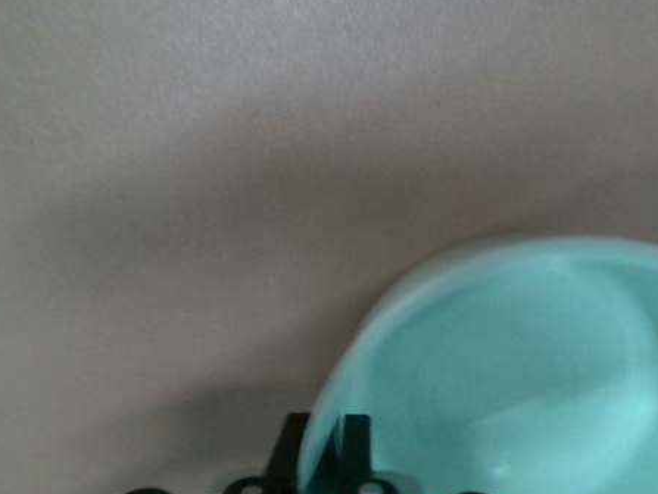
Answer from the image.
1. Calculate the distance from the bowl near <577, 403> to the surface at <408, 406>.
4.8 cm
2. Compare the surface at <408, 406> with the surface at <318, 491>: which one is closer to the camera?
the surface at <318, 491>
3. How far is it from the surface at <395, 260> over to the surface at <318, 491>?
6.2 cm
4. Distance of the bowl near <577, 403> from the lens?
15.9 cm
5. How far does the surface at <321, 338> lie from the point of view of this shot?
16.5 cm
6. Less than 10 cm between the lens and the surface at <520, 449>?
no
